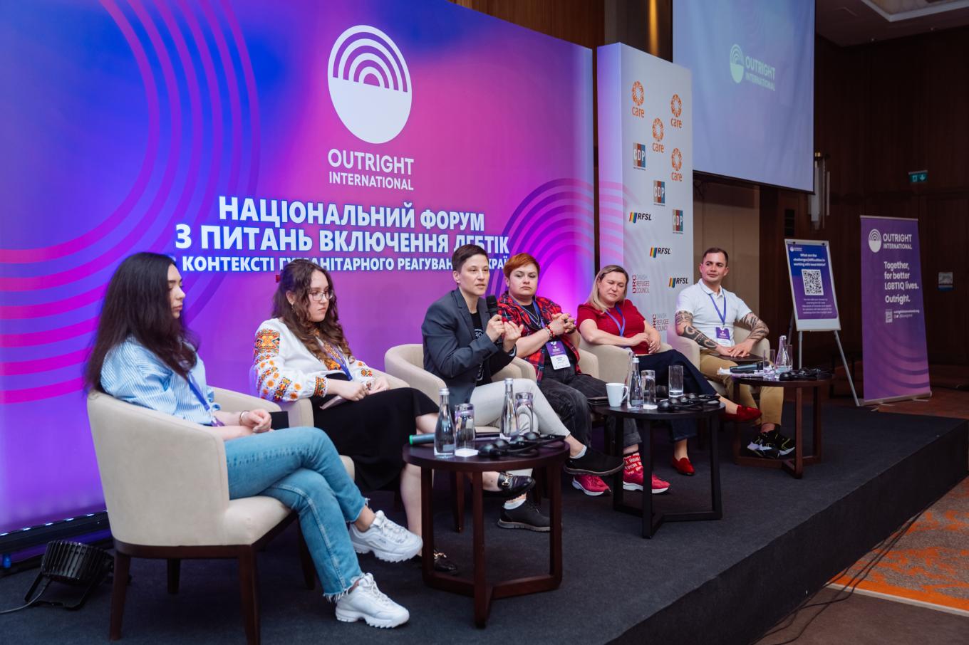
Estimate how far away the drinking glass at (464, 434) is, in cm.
251.0
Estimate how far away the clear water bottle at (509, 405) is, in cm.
266.8
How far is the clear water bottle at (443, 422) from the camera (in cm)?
247.5
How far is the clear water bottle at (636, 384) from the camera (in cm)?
335.2
